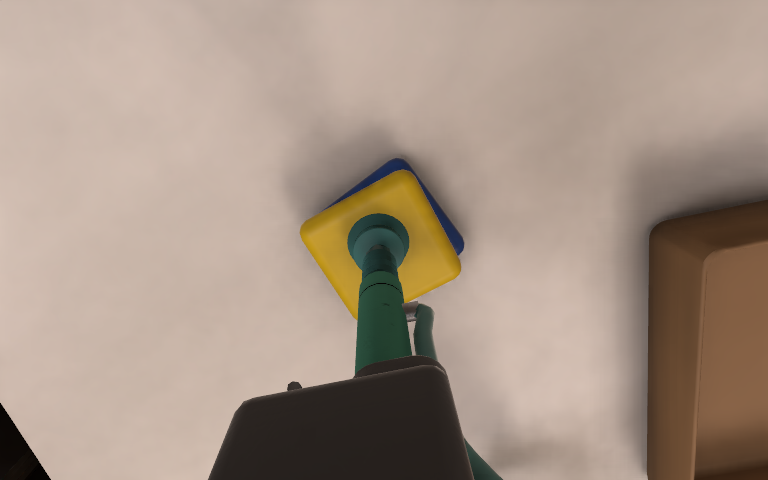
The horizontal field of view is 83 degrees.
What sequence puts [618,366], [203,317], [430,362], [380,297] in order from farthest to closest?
[618,366] → [203,317] → [380,297] → [430,362]

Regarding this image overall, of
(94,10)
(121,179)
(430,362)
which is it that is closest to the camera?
(430,362)

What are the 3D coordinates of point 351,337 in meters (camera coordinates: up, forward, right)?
(-0.064, 0.289, -0.021)

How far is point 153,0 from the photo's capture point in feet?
0.711

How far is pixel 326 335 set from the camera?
288 millimetres

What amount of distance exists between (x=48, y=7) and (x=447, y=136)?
21.2 cm

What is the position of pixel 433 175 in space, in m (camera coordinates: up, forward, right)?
(0.037, 0.252, 0.029)

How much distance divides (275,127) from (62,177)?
125 mm

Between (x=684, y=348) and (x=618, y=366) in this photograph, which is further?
(x=618, y=366)

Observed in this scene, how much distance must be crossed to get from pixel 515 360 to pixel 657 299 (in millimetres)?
96

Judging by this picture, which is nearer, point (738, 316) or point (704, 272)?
point (704, 272)

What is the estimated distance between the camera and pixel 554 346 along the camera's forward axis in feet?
0.971

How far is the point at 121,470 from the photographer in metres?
0.324

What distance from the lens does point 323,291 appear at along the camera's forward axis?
0.276 metres

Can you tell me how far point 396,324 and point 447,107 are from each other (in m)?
0.143

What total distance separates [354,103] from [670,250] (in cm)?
19.5

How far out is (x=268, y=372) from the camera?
0.297 m

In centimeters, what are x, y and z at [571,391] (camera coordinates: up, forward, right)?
(-10.7, 31.0, 13.3)

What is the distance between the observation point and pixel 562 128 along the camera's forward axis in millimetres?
245

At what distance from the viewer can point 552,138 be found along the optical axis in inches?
9.70

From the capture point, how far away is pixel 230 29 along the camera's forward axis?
222 mm

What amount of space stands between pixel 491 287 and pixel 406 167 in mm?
99

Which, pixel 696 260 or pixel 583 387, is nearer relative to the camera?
pixel 696 260
